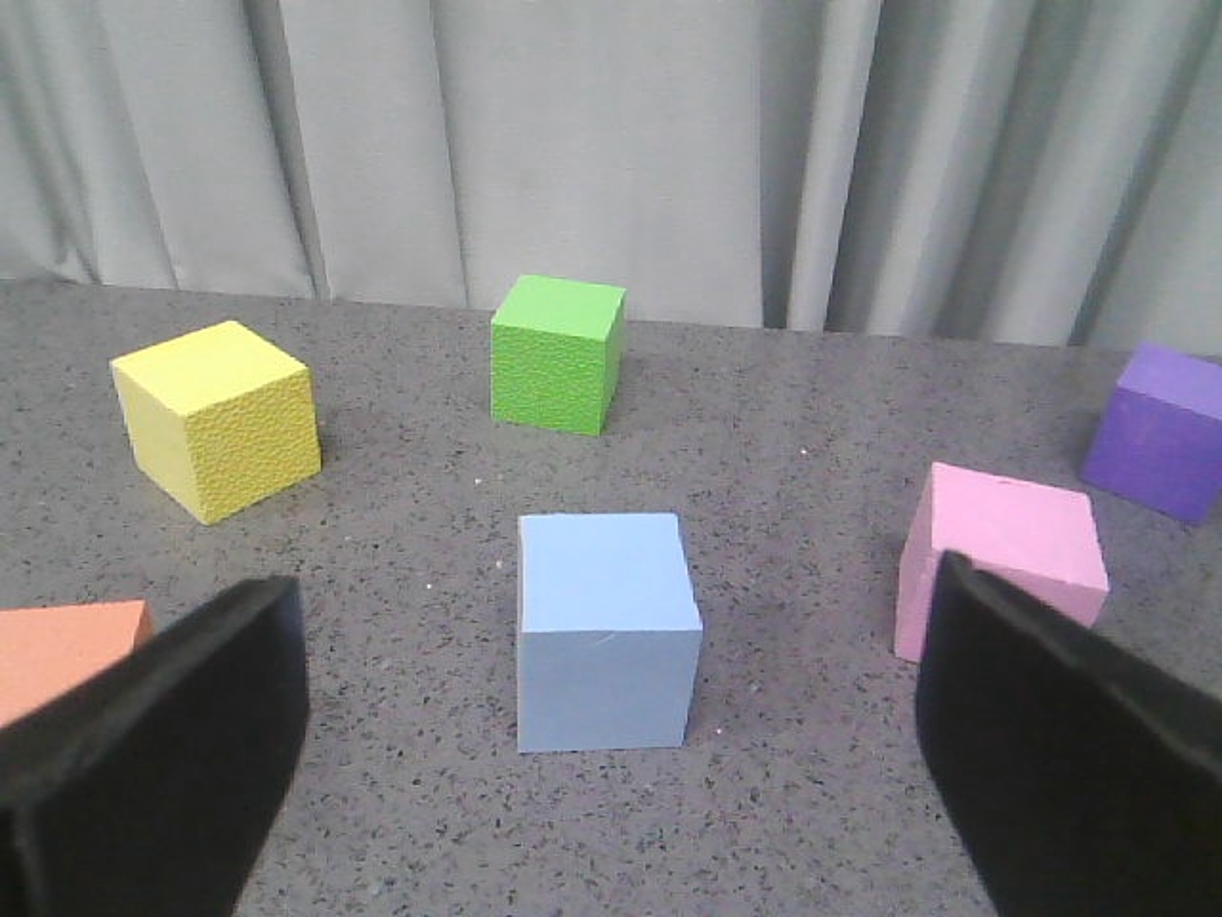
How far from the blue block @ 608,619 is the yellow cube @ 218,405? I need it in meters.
approx 0.202 m
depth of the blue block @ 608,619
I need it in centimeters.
Close to 30.7 cm.
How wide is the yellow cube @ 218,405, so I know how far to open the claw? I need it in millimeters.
I'd say 87 mm.
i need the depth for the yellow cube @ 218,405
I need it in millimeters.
About 399 mm.
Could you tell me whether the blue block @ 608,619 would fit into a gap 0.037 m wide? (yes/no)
no
